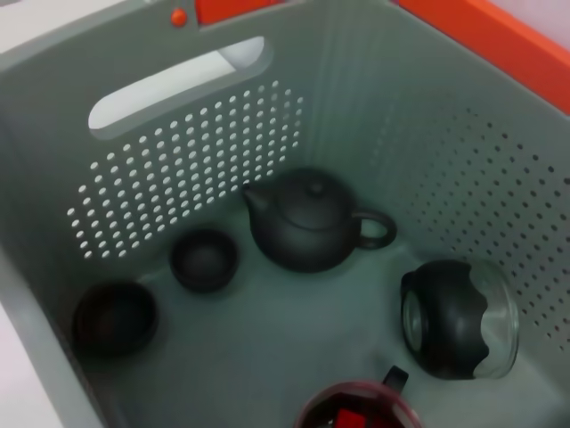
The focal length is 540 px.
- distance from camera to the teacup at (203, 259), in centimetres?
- 37.1 cm
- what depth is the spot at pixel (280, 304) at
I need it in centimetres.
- 36.8 cm
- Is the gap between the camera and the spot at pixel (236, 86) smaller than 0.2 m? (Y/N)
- N
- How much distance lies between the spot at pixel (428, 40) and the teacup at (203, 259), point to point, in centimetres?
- 19.9 cm
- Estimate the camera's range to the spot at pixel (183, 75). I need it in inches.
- 19.8 in
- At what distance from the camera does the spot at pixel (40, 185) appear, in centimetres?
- 26.7 cm
